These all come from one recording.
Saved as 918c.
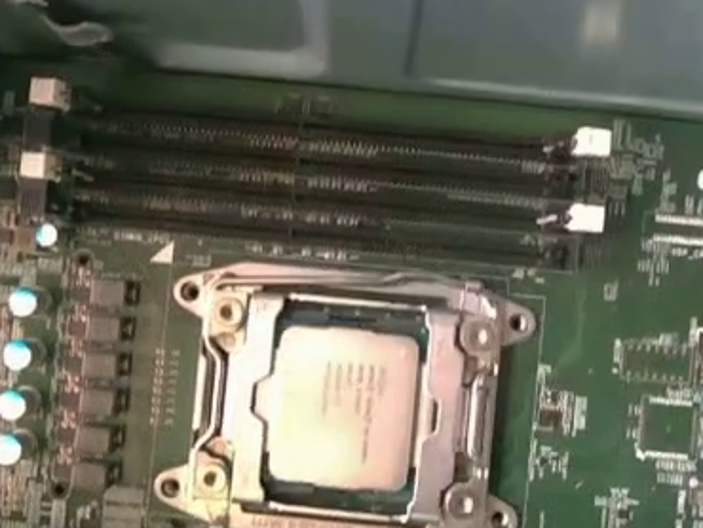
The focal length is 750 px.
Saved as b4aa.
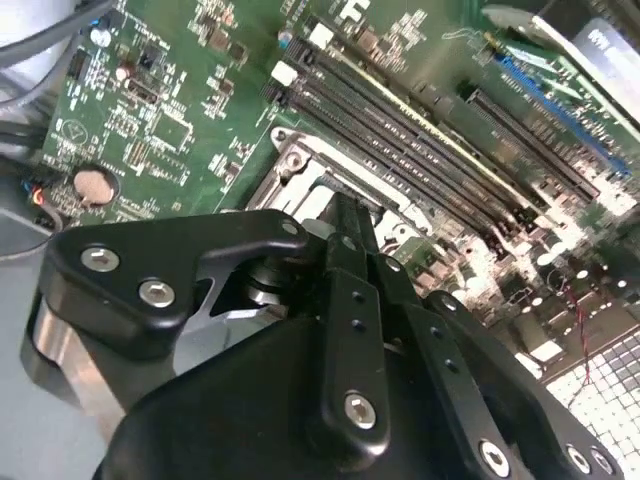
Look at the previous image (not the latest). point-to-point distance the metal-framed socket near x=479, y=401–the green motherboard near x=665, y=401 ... 55 mm
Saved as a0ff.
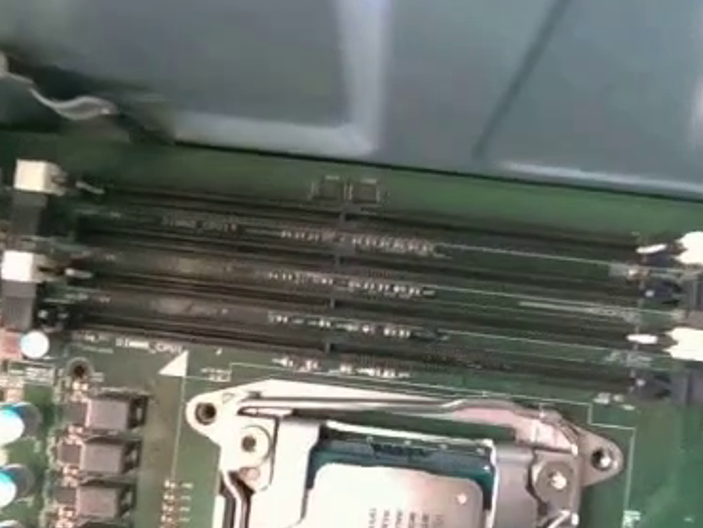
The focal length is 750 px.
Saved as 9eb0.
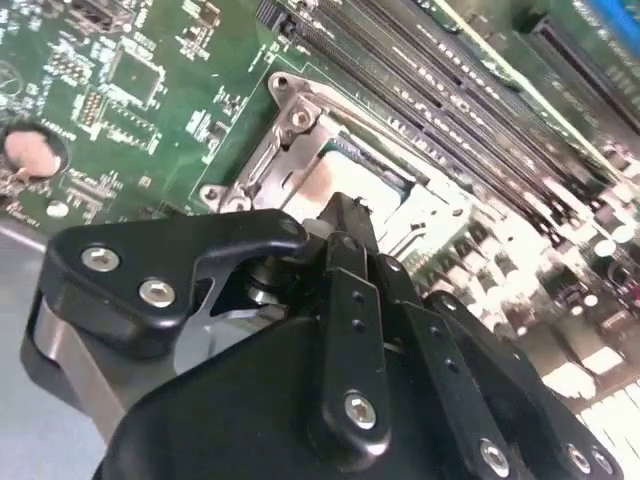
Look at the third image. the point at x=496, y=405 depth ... 176 mm
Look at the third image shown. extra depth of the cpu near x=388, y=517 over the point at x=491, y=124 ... 26 mm
